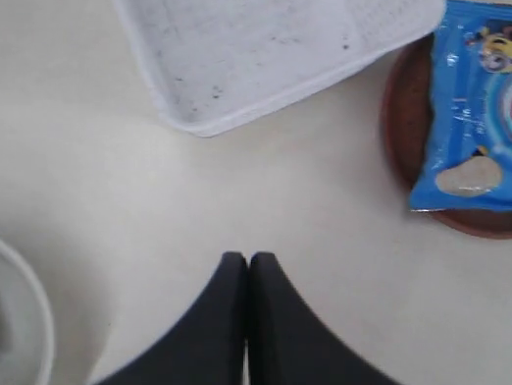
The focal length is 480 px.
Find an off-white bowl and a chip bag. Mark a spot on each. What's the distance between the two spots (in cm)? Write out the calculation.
Off-white bowl: pixel (16, 345), depth ≈ 29.6 cm
Chip bag: pixel (486, 153), depth ≈ 27.3 cm
Offset across the image ≈ 29.7 cm
Depth offset = 29.6 - 27.3 = 2.3 cm
Distance = √(offset across the image² + depth offset²) = √(29.7² + 2.3²) = 29.8 cm
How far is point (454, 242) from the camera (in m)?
0.312
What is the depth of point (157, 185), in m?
0.310
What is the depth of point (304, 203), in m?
0.311
